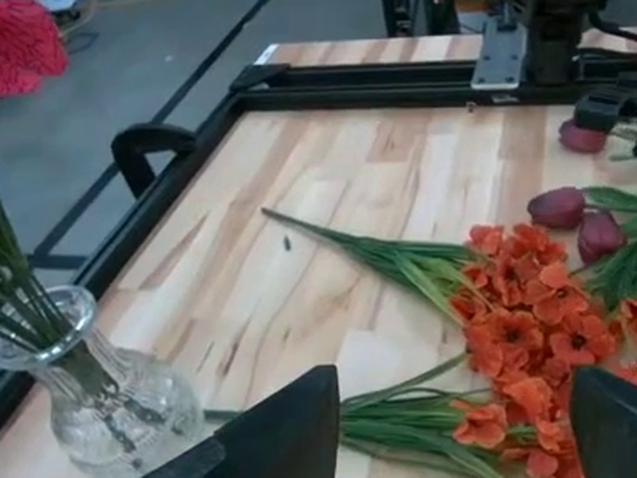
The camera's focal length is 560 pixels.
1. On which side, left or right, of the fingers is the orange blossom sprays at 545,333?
Right, that's it.
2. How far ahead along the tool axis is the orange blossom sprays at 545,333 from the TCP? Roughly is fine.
211 millimetres in the pointing direction.
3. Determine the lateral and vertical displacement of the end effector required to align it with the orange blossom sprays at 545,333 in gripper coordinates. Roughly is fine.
It's 75 millimetres right and 80 millimetres down in the gripper's frame.
